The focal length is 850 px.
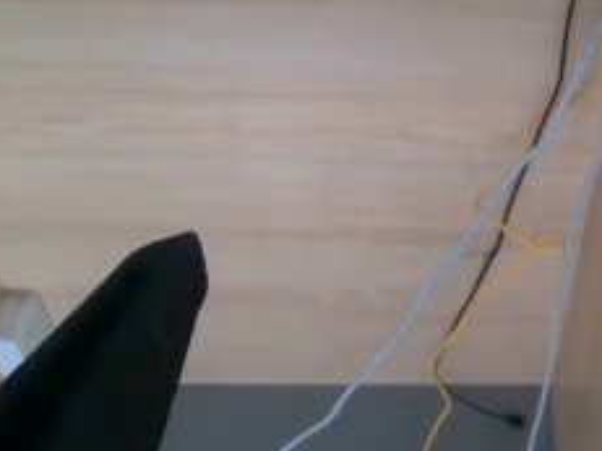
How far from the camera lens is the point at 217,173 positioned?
102.9 cm

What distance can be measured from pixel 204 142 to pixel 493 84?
321 mm

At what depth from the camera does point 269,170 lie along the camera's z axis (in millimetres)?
1018

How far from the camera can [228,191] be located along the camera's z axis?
1046mm

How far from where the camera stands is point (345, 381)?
127.0 centimetres

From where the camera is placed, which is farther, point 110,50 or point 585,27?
point 110,50

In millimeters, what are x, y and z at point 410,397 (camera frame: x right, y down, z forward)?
(158, 247, 1235)

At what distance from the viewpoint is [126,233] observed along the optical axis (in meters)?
1.121

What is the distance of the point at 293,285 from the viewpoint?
1144 millimetres

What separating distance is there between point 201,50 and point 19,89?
20.1cm

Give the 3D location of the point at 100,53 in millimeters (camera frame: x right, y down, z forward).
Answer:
(-190, -167, 943)

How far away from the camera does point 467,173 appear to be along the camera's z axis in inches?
38.31

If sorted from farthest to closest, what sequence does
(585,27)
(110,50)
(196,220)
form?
(196,220) → (110,50) → (585,27)

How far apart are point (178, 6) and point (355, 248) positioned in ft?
1.154

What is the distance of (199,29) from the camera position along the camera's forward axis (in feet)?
2.978

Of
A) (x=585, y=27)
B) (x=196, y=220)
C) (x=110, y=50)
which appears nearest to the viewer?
(x=585, y=27)

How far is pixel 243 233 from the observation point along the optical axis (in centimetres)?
109.1

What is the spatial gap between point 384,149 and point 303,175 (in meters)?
0.100

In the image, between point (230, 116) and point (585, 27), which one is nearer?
point (585, 27)

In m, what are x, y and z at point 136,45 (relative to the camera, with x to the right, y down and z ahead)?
(-0.154, -0.174, 0.931)

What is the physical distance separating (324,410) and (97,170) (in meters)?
0.453

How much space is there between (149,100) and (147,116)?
21 mm
